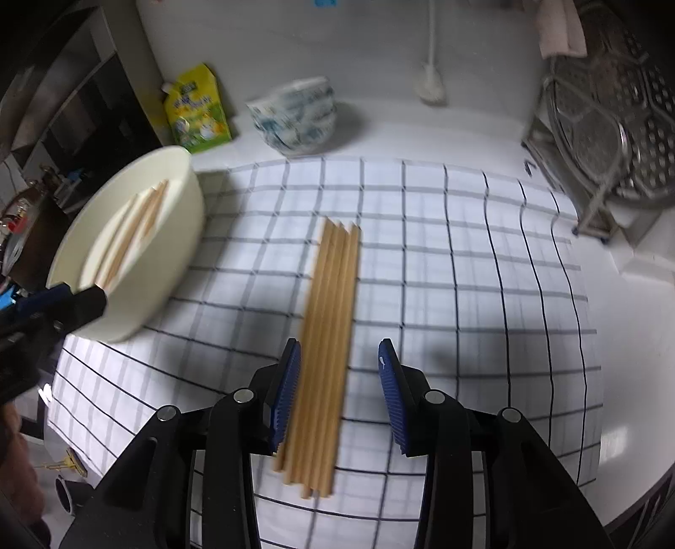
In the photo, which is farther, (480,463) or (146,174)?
(146,174)

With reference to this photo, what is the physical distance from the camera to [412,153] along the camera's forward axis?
1.064 ft

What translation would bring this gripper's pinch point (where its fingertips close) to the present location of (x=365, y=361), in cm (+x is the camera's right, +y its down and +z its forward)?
(1.9, 2.0, 6.6)

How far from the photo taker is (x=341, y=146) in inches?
13.58

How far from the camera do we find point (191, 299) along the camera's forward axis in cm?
23.9

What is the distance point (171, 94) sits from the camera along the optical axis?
0.311 meters

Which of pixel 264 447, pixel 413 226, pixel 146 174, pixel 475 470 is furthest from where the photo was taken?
pixel 146 174

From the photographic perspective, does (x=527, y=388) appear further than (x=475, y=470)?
Yes

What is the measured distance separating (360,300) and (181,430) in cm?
17.6

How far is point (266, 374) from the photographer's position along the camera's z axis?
0.093 meters

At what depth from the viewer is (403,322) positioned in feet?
0.681

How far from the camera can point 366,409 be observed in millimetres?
177

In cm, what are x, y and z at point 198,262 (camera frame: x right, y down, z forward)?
(-15.8, -3.0, 26.1)

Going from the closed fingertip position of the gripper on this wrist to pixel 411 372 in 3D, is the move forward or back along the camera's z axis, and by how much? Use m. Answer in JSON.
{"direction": "back", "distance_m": 0.034}

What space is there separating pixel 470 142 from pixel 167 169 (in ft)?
1.582

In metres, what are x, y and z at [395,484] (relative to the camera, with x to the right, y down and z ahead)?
(0.040, 0.142, 0.146)

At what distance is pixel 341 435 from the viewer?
17.0cm

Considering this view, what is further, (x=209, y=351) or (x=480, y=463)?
(x=209, y=351)

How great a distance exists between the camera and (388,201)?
27.2 centimetres

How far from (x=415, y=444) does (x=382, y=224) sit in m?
0.225

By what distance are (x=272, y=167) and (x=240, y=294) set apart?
0.174 meters

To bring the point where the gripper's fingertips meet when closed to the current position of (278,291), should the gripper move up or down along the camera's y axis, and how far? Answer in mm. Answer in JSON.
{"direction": "up", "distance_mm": 34}

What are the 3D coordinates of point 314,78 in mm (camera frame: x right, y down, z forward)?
(-36, -305, 286)

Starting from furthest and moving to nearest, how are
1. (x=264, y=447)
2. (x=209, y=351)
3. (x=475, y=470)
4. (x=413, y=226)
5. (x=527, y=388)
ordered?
1. (x=413, y=226)
2. (x=209, y=351)
3. (x=527, y=388)
4. (x=475, y=470)
5. (x=264, y=447)

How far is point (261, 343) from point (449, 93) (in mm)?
447

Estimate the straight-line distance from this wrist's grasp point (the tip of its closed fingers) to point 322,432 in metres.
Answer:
0.081

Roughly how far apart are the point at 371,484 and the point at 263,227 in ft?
0.875
